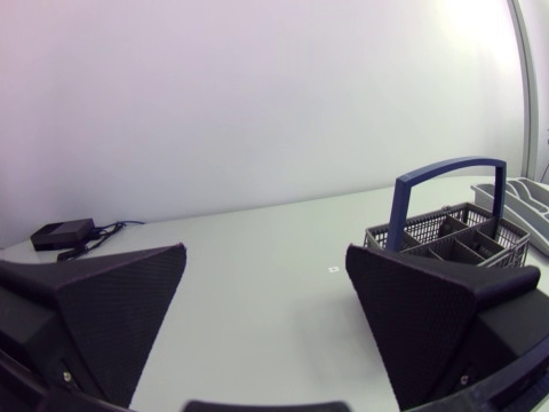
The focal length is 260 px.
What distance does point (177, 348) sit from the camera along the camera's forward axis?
0.311 m

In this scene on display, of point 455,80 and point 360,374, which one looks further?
point 455,80

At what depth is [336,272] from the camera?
448 mm

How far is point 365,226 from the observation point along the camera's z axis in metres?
0.602

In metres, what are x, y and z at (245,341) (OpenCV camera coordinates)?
(-0.039, 0.189, 0.324)

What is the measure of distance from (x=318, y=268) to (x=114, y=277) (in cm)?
44.3

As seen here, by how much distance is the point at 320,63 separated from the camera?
68.7cm

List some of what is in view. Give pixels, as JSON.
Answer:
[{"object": "basket", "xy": [448, 235]}]

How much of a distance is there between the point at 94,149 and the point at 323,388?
863mm

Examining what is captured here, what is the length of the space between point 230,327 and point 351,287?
0.204 metres

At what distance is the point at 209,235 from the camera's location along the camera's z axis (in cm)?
65.1

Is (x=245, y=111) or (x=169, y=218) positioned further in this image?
(x=169, y=218)

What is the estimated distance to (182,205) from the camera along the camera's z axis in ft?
2.558

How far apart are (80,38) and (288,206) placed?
906 millimetres

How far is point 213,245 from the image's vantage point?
0.602 metres

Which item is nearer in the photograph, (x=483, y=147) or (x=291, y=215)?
(x=291, y=215)

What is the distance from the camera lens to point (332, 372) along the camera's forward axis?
10.19 inches

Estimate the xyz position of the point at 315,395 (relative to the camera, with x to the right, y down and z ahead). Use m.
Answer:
(0.047, 0.213, 0.231)
